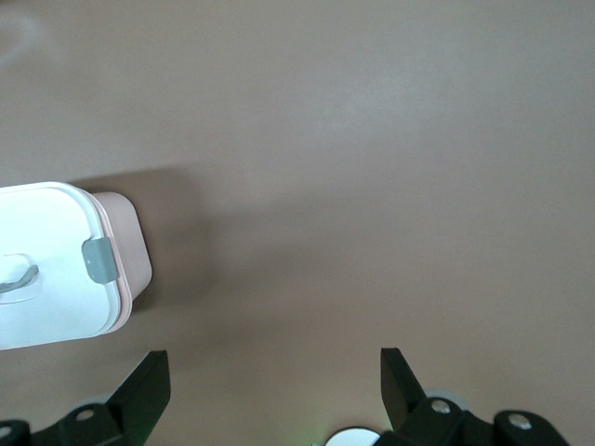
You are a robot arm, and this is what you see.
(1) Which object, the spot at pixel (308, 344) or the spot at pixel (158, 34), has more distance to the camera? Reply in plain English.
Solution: The spot at pixel (308, 344) is the more distant one.
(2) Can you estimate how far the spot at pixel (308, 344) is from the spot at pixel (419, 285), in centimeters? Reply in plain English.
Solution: I'd say 24.2 centimetres.
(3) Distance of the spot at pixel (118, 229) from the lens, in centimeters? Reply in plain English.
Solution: I'd say 57.1 centimetres.
